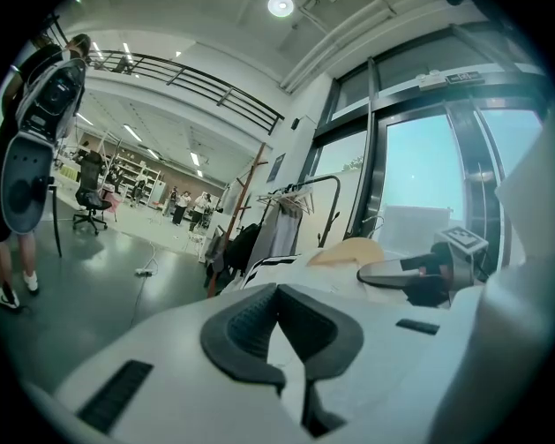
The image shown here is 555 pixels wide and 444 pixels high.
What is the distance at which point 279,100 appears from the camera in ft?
9.393

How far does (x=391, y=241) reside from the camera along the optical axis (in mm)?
736

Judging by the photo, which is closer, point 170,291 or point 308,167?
point 170,291

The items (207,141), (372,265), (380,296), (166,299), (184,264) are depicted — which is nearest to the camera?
(380,296)

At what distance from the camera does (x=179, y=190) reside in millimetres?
5037

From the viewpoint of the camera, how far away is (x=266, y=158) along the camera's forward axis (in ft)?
8.789

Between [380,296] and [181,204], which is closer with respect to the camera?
[380,296]

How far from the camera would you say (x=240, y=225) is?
2.492 m

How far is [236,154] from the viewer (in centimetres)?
352.0

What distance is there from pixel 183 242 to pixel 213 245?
3.375m

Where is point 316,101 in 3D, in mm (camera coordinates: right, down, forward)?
(691, -2148, 1830)

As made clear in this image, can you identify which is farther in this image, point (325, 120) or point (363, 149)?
point (325, 120)

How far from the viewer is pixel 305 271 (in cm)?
24.6

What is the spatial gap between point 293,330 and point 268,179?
2.125m

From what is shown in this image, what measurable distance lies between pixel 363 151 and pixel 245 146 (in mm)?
2148

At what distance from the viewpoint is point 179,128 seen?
261.3 cm

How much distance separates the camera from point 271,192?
5.799ft

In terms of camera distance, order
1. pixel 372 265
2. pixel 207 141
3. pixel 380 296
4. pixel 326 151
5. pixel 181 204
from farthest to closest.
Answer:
pixel 181 204
pixel 207 141
pixel 326 151
pixel 372 265
pixel 380 296

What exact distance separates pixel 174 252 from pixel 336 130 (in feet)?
12.016

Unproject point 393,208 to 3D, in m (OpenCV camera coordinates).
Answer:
(0.832, -0.093, 0.774)

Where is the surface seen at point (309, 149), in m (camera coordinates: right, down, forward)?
(0.483, -1.102, 1.852)

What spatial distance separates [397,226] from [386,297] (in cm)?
90.8

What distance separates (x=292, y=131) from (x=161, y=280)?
118.55 inches
